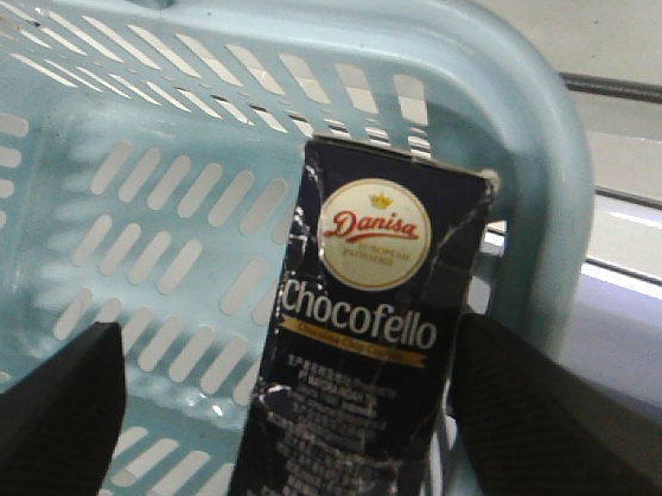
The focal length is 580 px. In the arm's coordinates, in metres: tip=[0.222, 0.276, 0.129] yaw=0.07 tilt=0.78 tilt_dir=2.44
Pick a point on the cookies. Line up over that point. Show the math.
Cookies: at (363, 342)
Where the gripper would land: (286, 361)
Offset right in the picture ~ 0.016 m
Offset up in the picture ~ 0.005 m
Picture right, in the arm's axes = (cos(yaw), sin(yaw)) = (cos(0.07), sin(0.07)) = (0.998, 0.070)
Picture up, in the arm's axes = (-sin(yaw), cos(yaw)) = (-0.070, 0.998)
Move = offset right * picture right + offset up * picture up = 0.016 * (0.998, 0.070) + 0.005 * (-0.070, 0.998) = (0.016, 0.006) m
Target = tip + move = (0.222, 0.276) + (0.016, 0.006) = (0.238, 0.282) m
Distance to move = sqrt(0.016**2 + 0.006**2) = 0.017 m
Lined up already (within 0.02 m)? 0.017 < 0.02, so yes
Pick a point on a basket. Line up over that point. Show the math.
Basket: at (84, 188)
Where the gripper would land: (286, 361)
Offset right in the picture ~ -0.201 m
Offset up in the picture ~ 0.072 m
Picture right, in the arm's axes = (cos(yaw), sin(yaw)) = (cos(0.07), sin(0.07)) = (0.998, 0.070)
Picture up, in the arm's axes = (-sin(yaw), cos(yaw)) = (-0.070, 0.998)
Move = offset right * picture right + offset up * picture up = -0.201 * (0.998, 0.070) + 0.072 * (-0.070, 0.998) = (-0.206, 0.058) m
Target = tip + move = (0.222, 0.276) + (-0.206, 0.058) = (0.016, 0.334) m
Distance to move = sqrt((-0.206)**2 + 0.058**2) = 0.214 m
Lined up already (within 0.02 m)? 0.214 >= 0.02, so no
